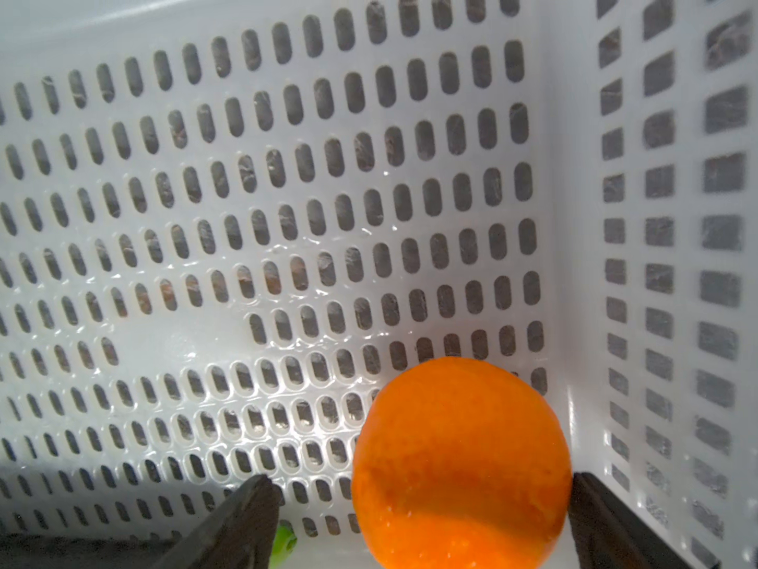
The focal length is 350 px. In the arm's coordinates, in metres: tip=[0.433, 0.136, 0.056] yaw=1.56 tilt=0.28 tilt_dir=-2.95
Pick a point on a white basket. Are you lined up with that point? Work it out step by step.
White basket: pixel (201, 217)
Where the gripper would land: (418, 500)
Gap right in the picture: about -0.076 m
Gap up in the picture: about 0.070 m
Picture right, in the arm's axes = (cos(yaw), sin(yaw)) = (cos(1.56), sin(1.56)) = (0.011, 1.000)
Picture up, in the arm's axes = (-sin(yaw), cos(yaw)) = (-1.000, 0.011)
Move = gap right * picture right + gap up * picture up = -0.076 * (0.011, 1.000) + 0.070 * (-1.000, 0.011) = (-0.071, -0.075) m
New position = tip + move = (0.433, 0.136) + (-0.071, -0.075) = (0.362, 0.061) m
Distance to move = sqrt((-0.071)^2 + (-0.075)^2) = 0.103 m
Lined up (within 0.02 m)? 0.103 >= 0.02, so no
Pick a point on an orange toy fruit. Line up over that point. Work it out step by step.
Orange toy fruit: pixel (461, 472)
Where the gripper would land: (418, 500)
Gap right in the picture: about 0.010 m
Gap up in the picture: about 0.016 m
Picture right, in the arm's axes = (cos(yaw), sin(yaw)) = (cos(1.56), sin(1.56)) = (0.011, 1.000)
Picture up, in the arm's axes = (-sin(yaw), cos(yaw)) = (-1.000, 0.011)
Move = gap right * picture right + gap up * picture up = 0.010 * (0.011, 1.000) + 0.016 * (-1.000, 0.011) = (-0.016, 0.010) m
New position = tip + move = (0.433, 0.136) + (-0.016, 0.010) = (0.417, 0.146) m
Distance to move = sqrt((-0.016)^2 + 0.010^2) = 0.019 m
Lined up before the move (within 0.02 m)? 0.019 < 0.02, so yes
